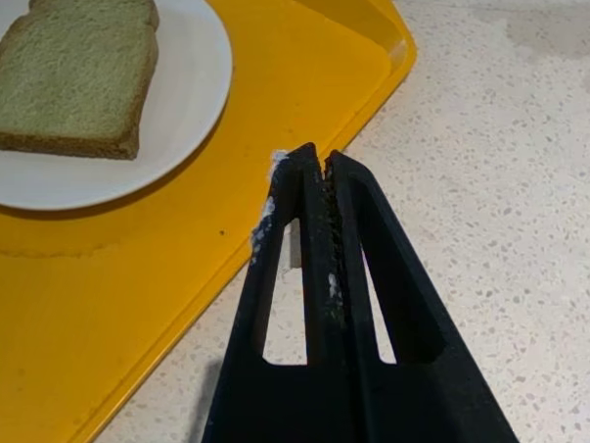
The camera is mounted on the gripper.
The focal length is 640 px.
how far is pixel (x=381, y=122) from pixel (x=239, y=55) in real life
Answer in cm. I get 10.9 centimeters.
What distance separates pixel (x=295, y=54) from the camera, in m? About 0.439 meters from the camera.
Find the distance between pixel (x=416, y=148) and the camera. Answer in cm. Roughly 40.3 centimeters from the viewpoint.
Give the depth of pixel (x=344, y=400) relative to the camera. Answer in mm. Maybe 81 millimeters.
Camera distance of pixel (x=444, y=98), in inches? It's about 16.7 inches away.
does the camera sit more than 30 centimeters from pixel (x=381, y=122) Yes
